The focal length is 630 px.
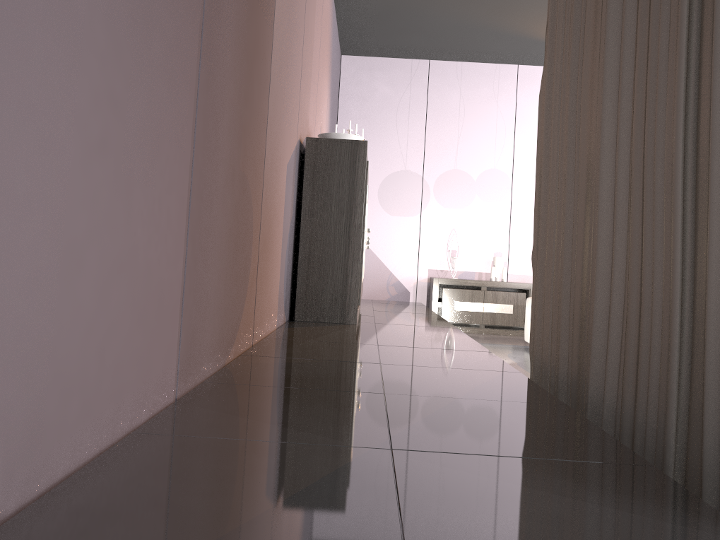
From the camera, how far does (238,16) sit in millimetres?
1881

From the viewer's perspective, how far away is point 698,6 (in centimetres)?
145

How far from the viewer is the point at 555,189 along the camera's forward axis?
2.45m

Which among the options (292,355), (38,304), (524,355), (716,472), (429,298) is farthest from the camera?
(429,298)

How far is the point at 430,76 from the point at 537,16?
5.23ft

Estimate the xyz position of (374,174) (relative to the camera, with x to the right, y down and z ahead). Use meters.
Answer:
(0.16, -1.07, 6.98)

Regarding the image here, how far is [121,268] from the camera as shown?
112 centimetres

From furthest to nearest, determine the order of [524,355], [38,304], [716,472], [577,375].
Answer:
[524,355] > [577,375] > [716,472] > [38,304]

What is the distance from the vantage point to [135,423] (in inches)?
49.4

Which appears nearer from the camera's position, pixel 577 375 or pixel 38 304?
pixel 38 304

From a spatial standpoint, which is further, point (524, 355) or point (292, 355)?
point (524, 355)

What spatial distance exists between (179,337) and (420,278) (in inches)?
220

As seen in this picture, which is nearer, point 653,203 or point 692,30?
point 692,30

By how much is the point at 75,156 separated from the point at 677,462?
141 cm

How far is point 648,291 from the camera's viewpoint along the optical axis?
5.32 ft

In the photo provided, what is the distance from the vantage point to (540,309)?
101 inches

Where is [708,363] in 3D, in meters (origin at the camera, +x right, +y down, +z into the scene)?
(0.72, 0.19, 1.30)

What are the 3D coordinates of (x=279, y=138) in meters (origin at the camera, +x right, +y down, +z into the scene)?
(-0.37, -0.60, 2.86)

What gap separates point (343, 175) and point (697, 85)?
2.37m

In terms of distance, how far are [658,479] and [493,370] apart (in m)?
1.13

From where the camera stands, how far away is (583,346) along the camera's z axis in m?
2.06

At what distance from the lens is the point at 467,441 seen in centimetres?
130

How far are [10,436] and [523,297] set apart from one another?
613 cm
